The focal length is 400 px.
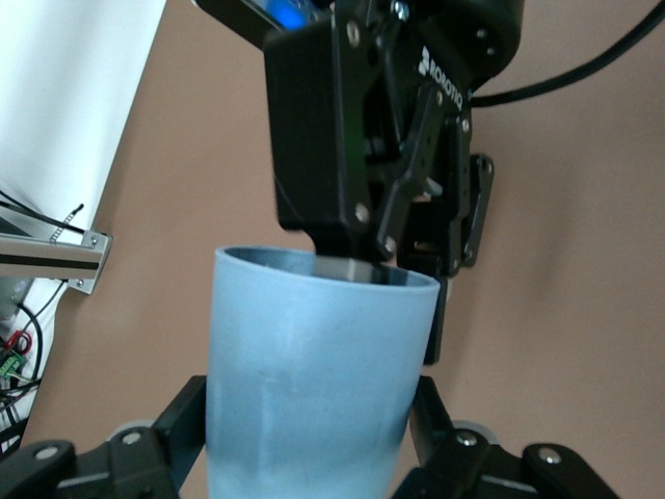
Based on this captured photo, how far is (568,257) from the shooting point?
16.08 inches

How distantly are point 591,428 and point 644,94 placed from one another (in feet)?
1.119

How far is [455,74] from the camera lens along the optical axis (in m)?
0.183

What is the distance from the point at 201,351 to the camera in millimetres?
485

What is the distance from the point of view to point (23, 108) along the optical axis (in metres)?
0.582

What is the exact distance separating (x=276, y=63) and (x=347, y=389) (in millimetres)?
105

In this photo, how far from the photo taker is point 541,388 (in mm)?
404

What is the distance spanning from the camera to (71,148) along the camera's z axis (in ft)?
1.838

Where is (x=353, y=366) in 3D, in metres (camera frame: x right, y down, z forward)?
(0.005, 0.031, 0.110)

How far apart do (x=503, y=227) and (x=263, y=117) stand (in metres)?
0.309

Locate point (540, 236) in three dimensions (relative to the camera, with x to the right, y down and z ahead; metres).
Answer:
(0.213, -0.018, 0.416)

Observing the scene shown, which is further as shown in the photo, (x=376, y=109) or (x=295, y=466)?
(x=376, y=109)

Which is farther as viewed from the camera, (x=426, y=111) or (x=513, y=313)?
(x=513, y=313)

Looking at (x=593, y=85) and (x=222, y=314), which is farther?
(x=593, y=85)

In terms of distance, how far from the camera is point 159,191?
1.694 feet

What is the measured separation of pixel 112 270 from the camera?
1.712 feet

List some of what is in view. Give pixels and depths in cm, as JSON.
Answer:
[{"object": "cup", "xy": [313, 365], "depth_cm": 10.8}]

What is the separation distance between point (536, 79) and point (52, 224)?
636 mm
